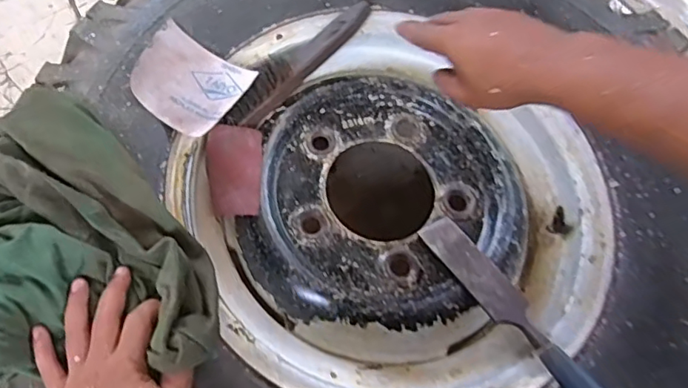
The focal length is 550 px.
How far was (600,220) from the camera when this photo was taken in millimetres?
601

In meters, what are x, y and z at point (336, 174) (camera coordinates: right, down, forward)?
(-0.016, -0.030, 0.805)

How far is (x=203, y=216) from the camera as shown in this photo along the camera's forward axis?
57.3cm

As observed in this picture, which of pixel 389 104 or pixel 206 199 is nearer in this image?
pixel 206 199

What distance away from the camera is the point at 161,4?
22.89 inches

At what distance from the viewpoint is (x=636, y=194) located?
59.6 cm

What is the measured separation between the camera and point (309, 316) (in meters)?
0.544

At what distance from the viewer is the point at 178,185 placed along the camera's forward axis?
1.793 feet

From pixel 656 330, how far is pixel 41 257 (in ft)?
1.723

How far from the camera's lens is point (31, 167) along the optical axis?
0.463 m

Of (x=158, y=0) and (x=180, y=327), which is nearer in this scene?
(x=180, y=327)

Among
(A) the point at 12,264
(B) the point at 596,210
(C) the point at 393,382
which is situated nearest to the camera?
(A) the point at 12,264

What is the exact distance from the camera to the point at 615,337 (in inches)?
21.20

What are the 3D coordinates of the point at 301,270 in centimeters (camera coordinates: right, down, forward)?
(-4.4, 7.2, 53.7)

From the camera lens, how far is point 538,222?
2.094 ft

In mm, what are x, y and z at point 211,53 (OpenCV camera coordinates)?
(-150, -158, 590)

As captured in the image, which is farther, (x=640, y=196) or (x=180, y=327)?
(x=640, y=196)

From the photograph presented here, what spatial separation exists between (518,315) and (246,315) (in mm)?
247

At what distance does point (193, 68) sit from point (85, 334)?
294 millimetres

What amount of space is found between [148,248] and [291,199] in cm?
16.3

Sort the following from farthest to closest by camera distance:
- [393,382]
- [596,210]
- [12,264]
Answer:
[596,210]
[393,382]
[12,264]

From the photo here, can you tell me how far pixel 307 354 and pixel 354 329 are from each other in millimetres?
53

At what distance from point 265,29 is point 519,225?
13.63 inches
